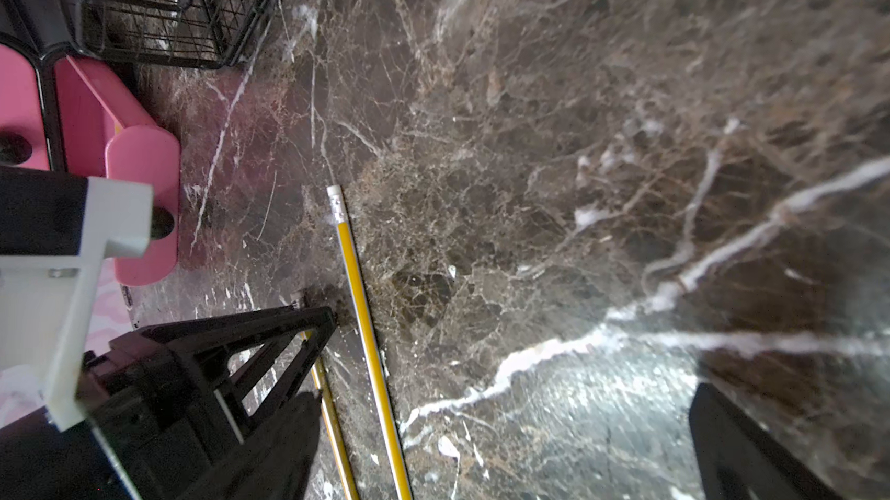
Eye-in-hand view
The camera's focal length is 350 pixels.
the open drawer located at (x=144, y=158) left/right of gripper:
Left
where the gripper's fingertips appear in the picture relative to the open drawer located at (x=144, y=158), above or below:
Below
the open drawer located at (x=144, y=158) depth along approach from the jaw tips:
23.9 cm
